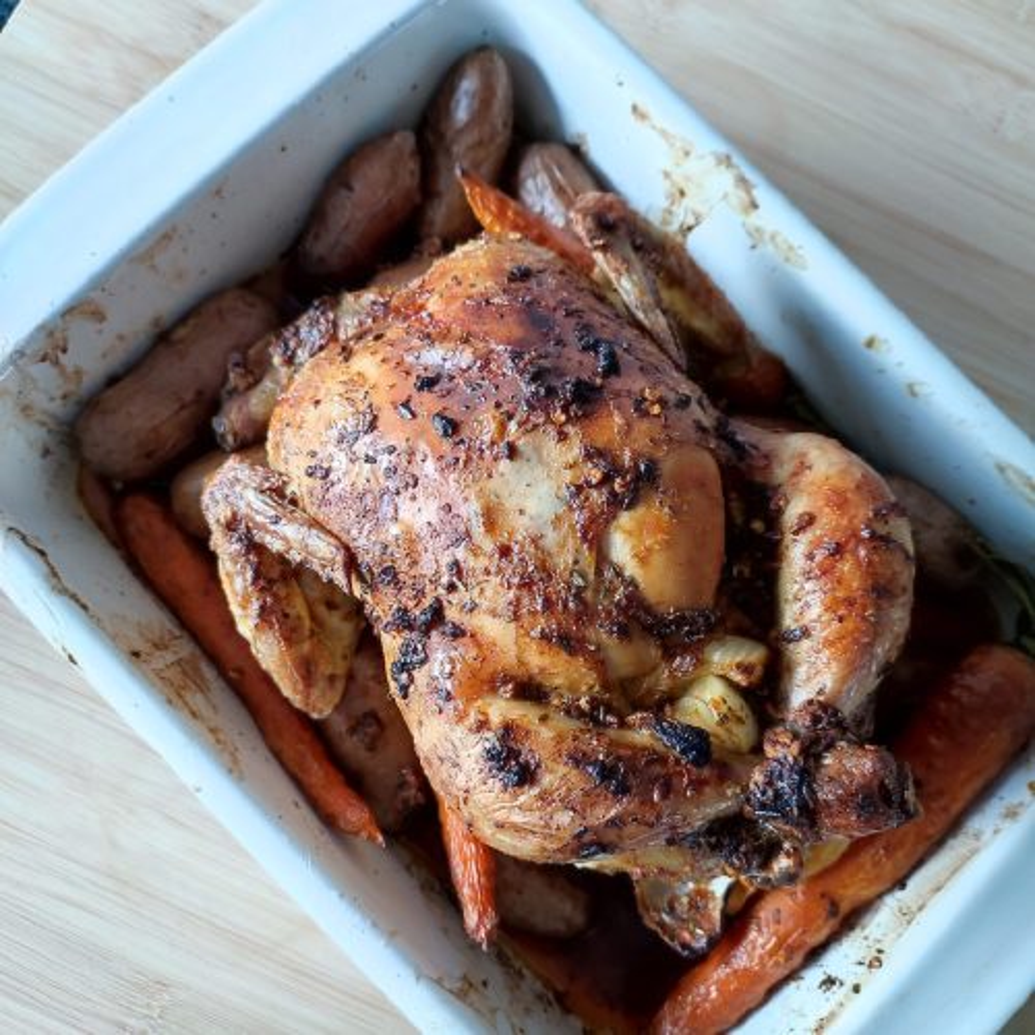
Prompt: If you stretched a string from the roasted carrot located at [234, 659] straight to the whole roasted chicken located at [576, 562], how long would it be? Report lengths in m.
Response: 0.155 metres

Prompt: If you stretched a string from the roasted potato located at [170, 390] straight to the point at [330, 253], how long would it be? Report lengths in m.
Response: 0.078 metres

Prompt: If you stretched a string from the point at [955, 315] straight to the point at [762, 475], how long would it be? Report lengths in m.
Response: 0.152 metres

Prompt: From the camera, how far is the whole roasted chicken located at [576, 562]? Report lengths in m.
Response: 0.630 metres

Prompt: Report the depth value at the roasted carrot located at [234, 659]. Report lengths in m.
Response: 0.720 metres

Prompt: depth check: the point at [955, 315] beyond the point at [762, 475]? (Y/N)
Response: Y

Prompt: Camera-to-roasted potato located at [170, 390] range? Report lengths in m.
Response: 0.721 metres

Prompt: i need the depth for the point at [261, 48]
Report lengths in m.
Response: 0.682 metres

